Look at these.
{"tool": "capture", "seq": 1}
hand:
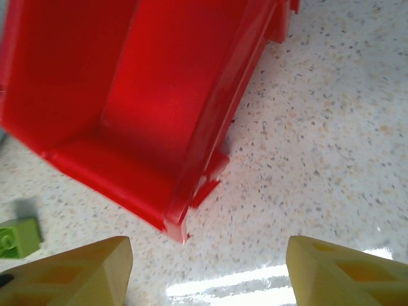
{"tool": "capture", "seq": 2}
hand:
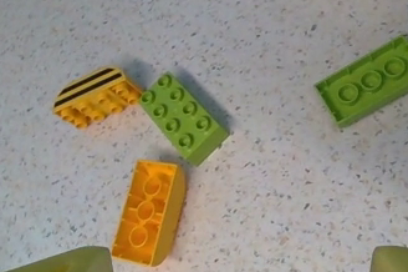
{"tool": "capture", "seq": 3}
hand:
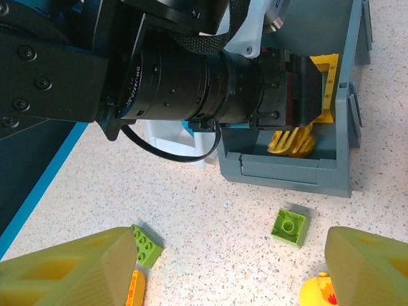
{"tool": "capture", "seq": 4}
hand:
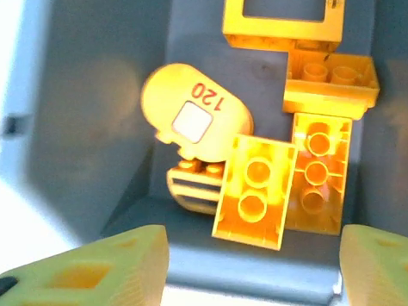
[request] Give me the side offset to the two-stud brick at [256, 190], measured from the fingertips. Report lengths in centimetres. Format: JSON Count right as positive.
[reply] {"right_cm": 0.2}
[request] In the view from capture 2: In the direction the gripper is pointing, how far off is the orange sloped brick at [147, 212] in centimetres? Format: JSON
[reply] {"answer_cm": 17.9}
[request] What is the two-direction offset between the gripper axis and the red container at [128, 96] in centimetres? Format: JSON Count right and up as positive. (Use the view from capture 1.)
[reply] {"right_cm": -6.1, "up_cm": 2.8}
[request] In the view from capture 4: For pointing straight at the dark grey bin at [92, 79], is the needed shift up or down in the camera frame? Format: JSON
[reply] {"answer": "up"}
